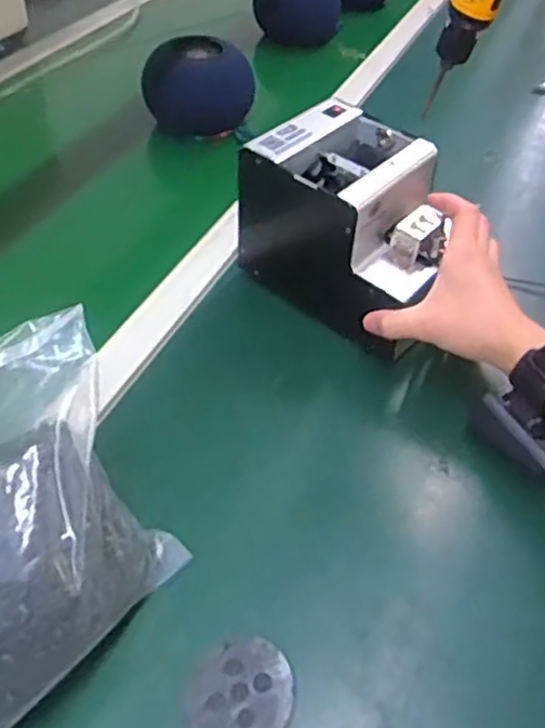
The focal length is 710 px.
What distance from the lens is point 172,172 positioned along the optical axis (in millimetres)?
853

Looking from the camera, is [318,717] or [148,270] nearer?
[318,717]

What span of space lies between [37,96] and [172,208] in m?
0.422

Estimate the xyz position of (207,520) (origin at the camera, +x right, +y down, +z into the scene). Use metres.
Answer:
(-0.041, 0.101, 0.520)

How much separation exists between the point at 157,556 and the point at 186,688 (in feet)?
0.262

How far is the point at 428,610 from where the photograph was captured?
0.483 meters

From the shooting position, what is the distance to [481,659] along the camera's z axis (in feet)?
1.529

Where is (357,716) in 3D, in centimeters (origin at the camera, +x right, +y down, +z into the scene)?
(5.1, 19.5, 44.5)

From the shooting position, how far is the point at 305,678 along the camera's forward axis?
461 millimetres

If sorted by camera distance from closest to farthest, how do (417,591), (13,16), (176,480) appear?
(417,591) → (176,480) → (13,16)

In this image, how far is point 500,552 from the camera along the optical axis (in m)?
0.503

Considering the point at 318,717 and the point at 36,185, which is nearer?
the point at 318,717

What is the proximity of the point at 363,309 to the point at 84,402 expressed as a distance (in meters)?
0.244

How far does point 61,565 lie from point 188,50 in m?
0.637

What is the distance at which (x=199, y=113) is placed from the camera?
2.814 ft

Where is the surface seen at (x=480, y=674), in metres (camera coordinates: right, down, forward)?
(0.129, 0.184, 0.462)

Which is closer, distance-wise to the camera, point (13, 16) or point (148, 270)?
point (148, 270)

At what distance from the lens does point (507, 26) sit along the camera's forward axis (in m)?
1.098

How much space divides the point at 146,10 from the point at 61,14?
137 mm

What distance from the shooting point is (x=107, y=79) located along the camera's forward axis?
3.589ft

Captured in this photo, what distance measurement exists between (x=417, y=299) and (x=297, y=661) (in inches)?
10.36

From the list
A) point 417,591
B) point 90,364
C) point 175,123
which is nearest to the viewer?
point 90,364

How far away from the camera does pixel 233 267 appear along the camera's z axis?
0.655 meters
